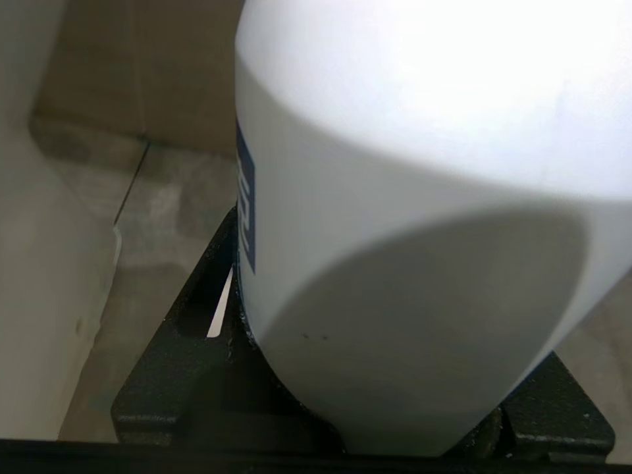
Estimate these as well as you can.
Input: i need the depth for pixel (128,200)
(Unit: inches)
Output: about 20.5 in
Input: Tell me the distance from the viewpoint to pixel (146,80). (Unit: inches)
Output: about 19.5 in
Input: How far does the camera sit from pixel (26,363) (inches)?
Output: about 12.1 in
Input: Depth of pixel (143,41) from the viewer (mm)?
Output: about 452 mm
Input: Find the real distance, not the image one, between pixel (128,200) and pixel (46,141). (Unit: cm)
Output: about 14.3 cm
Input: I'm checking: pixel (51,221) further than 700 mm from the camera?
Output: no
